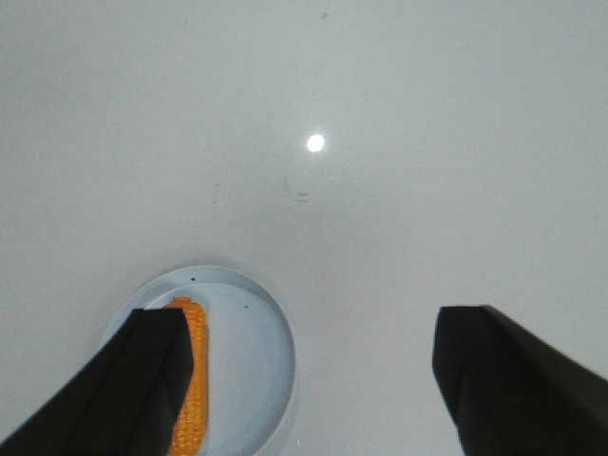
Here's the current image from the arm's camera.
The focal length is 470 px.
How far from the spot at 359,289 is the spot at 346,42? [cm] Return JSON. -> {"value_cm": 27.7}
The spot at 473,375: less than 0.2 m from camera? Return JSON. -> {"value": true}
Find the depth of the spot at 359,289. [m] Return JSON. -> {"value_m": 0.445}
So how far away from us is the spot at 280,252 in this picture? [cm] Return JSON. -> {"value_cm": 45.9}
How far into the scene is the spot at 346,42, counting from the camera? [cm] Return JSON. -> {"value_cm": 52.7}
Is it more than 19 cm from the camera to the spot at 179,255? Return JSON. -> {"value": true}
